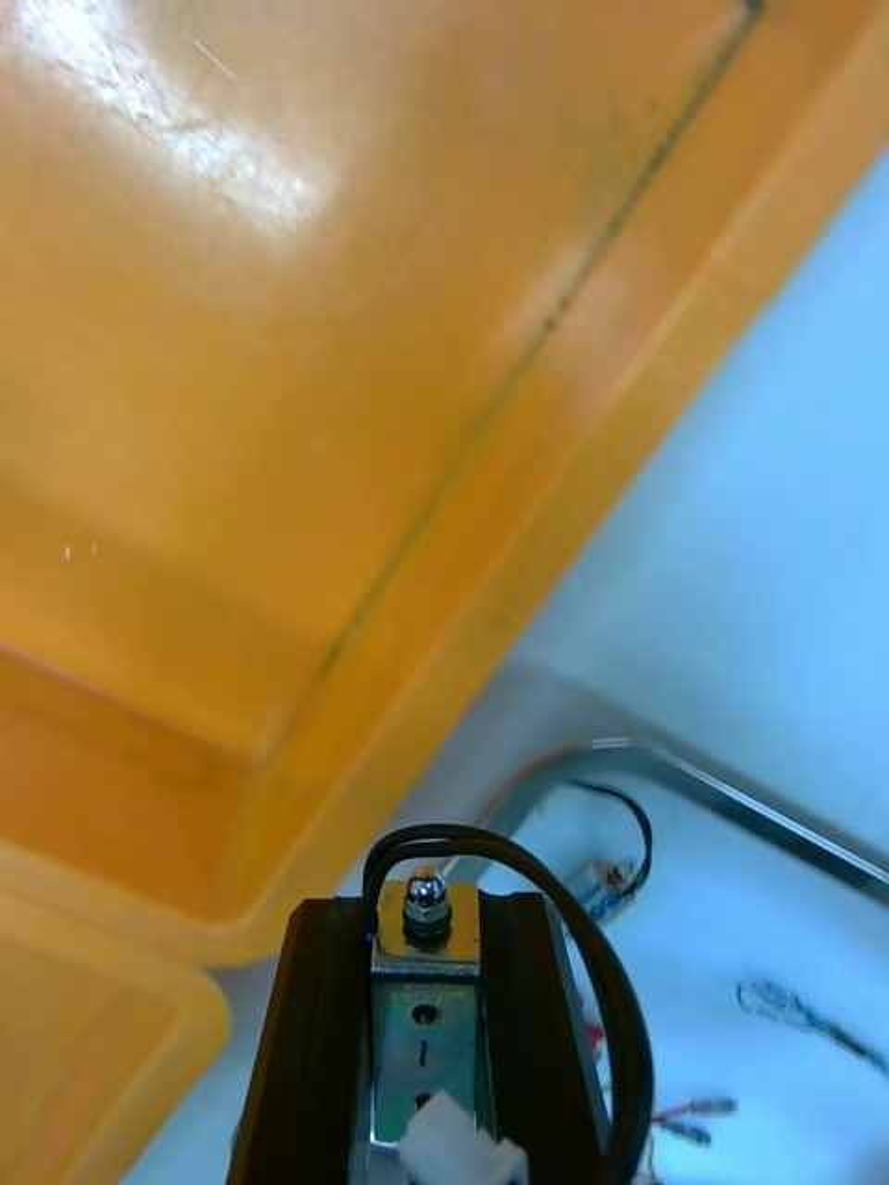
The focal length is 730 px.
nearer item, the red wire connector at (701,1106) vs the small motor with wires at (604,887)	The small motor with wires.
